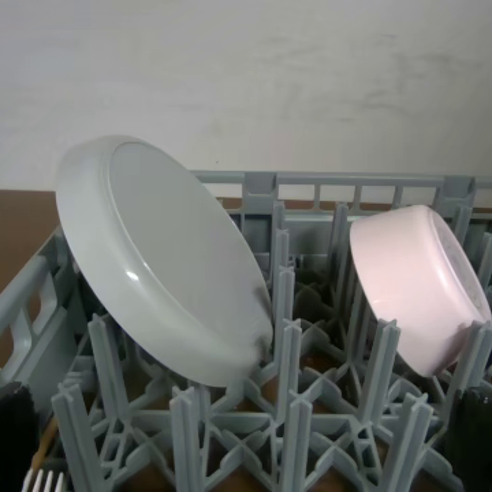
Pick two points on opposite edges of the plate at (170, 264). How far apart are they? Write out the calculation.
Real size ≈ 16.5 cm
Edges: (83, 145), (248, 376)
Size in pixels = √((248 − 83)² + (376 − 145)²) = 284 px
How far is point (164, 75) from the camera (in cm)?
56.1
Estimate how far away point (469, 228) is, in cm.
43.7
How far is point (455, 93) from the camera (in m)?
0.550
